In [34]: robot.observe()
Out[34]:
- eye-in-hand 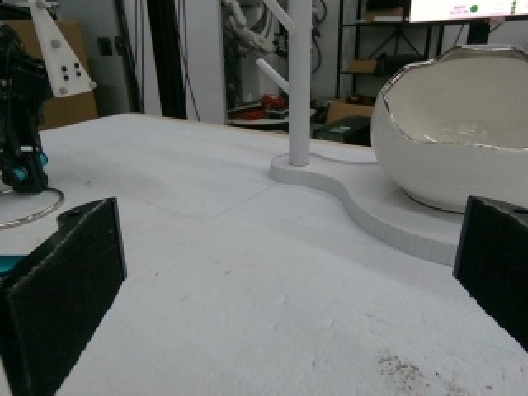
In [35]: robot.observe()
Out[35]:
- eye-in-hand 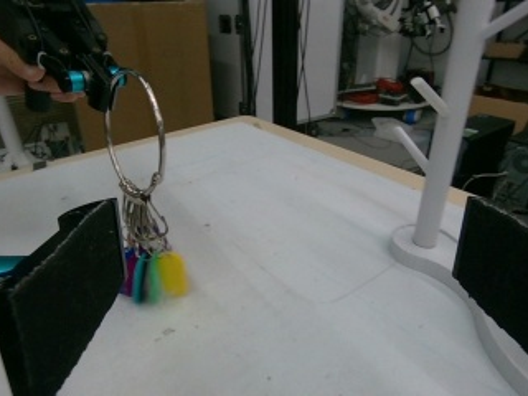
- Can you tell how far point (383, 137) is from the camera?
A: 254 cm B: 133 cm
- A
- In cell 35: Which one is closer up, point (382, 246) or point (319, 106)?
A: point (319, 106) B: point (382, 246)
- B
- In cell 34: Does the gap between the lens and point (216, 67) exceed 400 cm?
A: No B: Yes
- A
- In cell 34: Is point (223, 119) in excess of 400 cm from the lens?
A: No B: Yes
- A
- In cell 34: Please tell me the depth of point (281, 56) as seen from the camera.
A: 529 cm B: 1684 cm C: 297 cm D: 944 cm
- C
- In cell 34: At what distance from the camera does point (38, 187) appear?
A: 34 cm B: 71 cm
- A
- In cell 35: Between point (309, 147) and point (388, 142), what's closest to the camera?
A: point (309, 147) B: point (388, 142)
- A
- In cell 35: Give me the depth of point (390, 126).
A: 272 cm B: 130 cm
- A
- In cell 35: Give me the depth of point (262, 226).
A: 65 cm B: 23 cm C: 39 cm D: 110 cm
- C
